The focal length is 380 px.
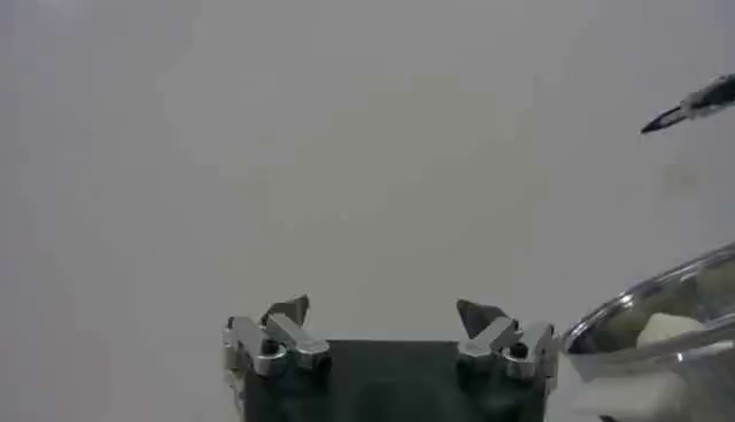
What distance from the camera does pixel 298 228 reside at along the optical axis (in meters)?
0.706

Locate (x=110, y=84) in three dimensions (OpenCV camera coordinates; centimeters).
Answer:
(-49.7, -24.9, 73.5)

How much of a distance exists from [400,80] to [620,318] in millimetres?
579

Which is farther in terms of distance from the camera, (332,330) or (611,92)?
(611,92)

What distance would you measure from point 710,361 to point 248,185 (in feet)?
2.195

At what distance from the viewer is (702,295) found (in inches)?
18.67

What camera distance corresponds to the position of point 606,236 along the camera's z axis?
0.759 m

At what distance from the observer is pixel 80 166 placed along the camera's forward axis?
703mm

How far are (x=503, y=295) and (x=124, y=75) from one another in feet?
2.782

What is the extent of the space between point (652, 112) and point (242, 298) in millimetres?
974

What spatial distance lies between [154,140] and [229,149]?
0.143 meters

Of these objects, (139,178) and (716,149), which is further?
(716,149)

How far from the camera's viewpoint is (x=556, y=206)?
0.770 metres

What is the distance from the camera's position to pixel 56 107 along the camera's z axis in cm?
72.0

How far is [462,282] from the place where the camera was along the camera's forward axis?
706 millimetres

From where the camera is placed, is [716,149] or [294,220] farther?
[716,149]

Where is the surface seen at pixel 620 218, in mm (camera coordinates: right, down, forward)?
(526, 14, 773)

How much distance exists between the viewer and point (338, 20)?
81.1 centimetres

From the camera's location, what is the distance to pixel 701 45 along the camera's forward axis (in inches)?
36.73

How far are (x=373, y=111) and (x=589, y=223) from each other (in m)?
0.494

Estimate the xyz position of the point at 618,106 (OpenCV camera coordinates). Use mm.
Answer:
(579, -241, 859)
